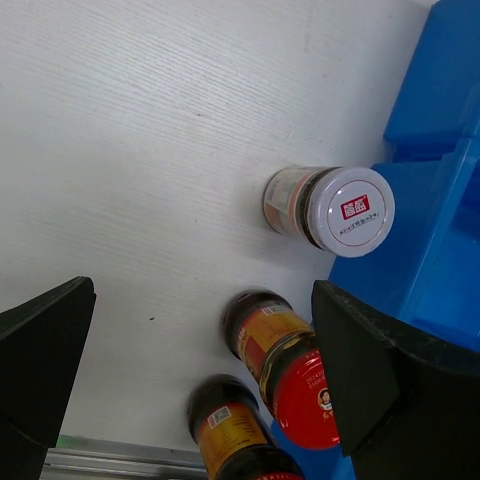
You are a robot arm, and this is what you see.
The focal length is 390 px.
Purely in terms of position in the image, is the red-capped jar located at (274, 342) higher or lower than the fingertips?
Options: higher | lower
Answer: lower
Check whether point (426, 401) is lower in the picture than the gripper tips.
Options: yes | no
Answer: yes
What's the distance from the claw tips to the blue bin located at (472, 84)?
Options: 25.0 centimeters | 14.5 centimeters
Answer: 25.0 centimeters
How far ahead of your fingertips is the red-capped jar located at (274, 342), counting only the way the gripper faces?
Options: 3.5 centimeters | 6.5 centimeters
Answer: 3.5 centimeters
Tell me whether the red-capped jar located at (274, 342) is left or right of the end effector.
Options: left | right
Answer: right
